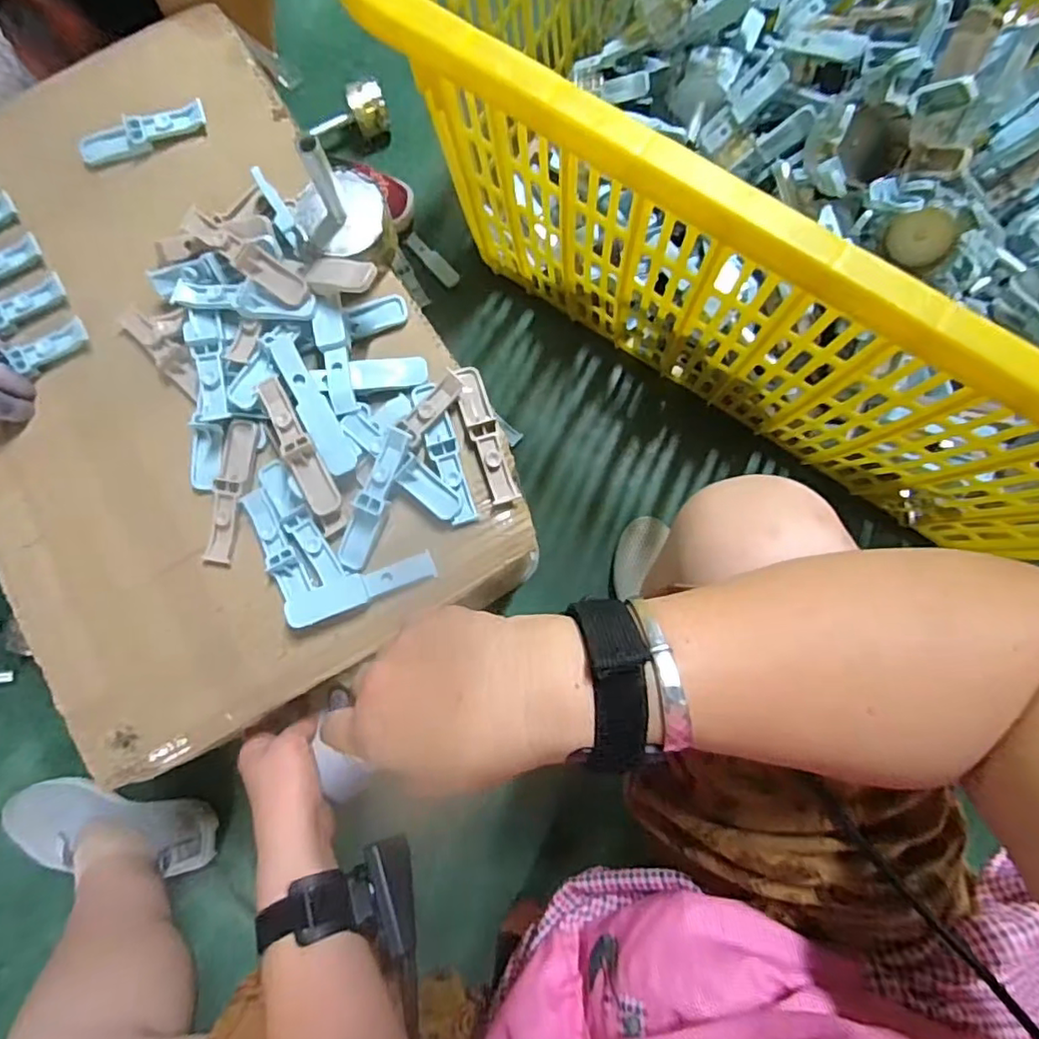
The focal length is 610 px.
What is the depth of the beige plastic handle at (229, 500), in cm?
42.9
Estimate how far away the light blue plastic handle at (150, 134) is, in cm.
47.0
